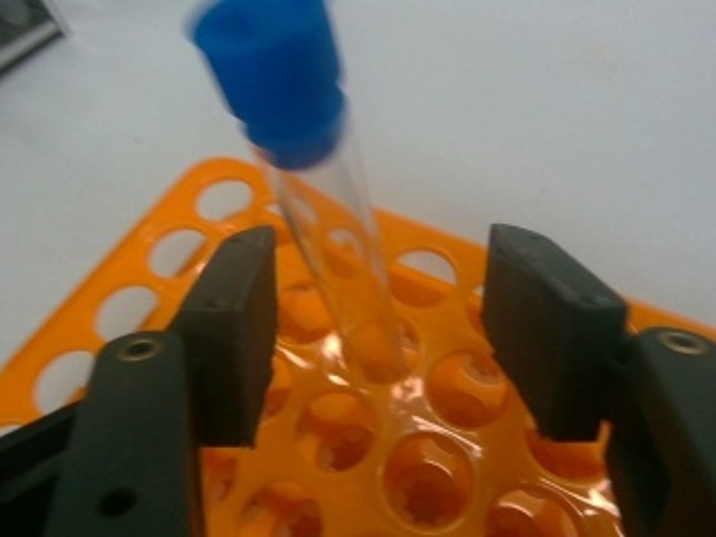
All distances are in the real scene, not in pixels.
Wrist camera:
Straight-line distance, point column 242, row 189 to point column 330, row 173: 10 centimetres.
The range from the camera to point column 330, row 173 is 7 centimetres.
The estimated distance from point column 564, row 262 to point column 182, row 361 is 6 centimetres.
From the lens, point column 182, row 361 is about 7 centimetres away.
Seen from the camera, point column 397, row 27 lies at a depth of 28 centimetres.
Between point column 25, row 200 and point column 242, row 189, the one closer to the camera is point column 242, row 189.
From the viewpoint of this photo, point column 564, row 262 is 9 centimetres away.
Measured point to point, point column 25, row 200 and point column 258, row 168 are 15 centimetres apart.
